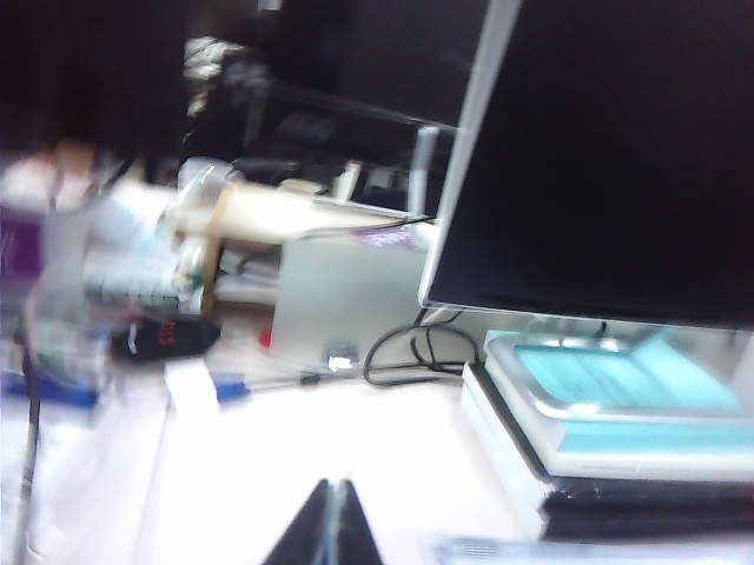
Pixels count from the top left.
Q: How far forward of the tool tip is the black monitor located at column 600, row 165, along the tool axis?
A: 36.0 cm.
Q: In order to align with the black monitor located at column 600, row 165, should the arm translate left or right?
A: Right.
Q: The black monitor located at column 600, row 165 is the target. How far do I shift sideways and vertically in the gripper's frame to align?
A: Right: 17.7 cm, down: 4.6 cm.
